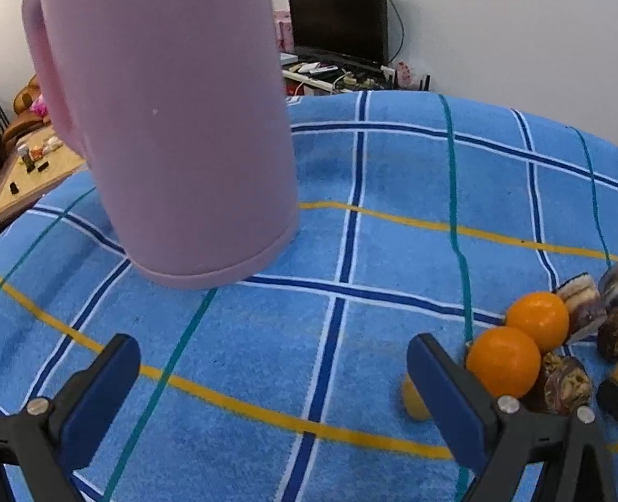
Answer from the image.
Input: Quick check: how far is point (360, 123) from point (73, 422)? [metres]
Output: 0.272 m
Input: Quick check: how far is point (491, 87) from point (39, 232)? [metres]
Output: 1.567 m
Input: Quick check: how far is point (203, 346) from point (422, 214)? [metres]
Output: 0.177 m
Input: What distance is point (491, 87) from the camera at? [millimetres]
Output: 1131 mm
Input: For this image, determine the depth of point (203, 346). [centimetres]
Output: 16.3 cm
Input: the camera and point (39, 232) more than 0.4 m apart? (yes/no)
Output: no
